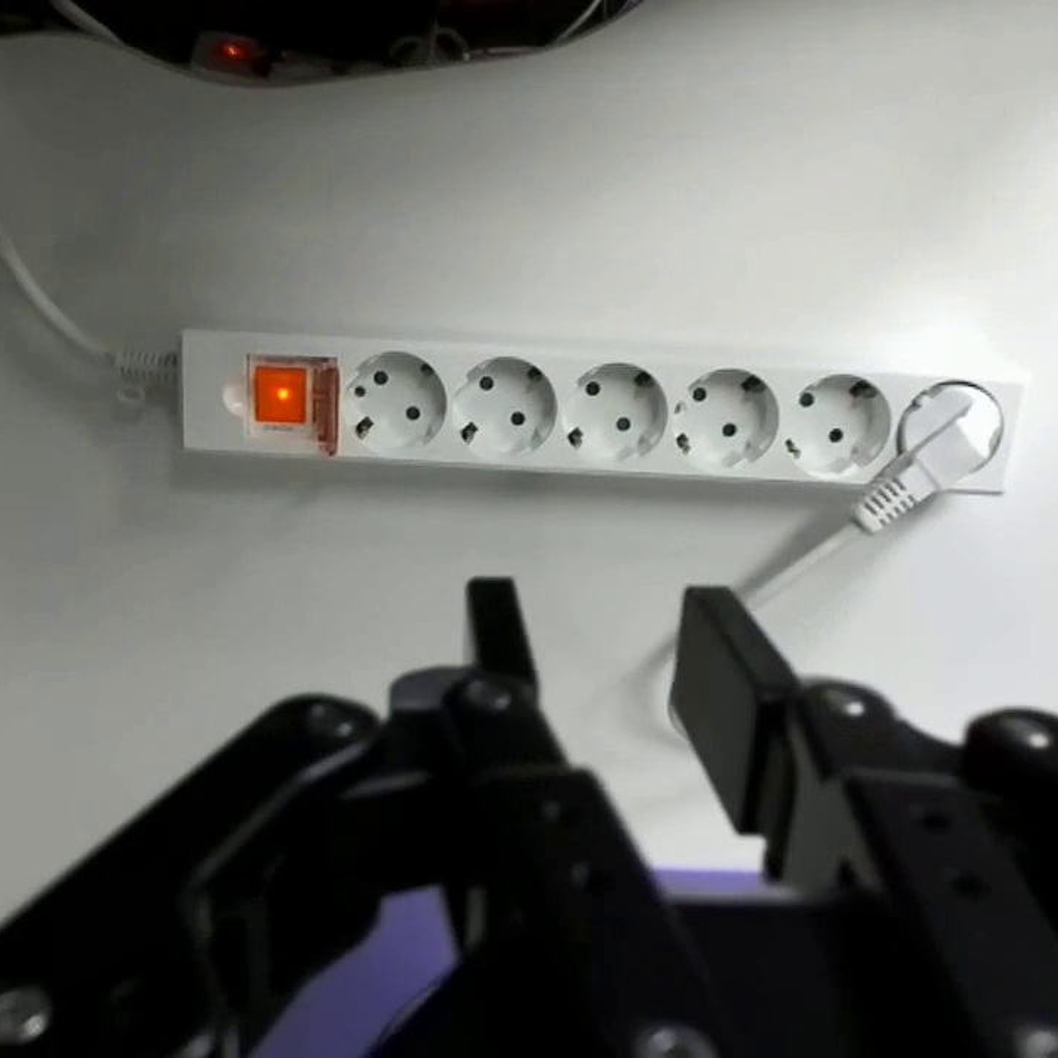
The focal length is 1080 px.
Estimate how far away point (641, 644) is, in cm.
48.5
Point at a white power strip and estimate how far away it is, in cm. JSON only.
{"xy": [675, 413], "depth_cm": 41.6}
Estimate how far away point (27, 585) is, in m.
0.487
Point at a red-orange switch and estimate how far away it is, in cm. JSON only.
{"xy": [276, 379], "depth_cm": 42.8}
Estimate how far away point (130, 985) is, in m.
0.083
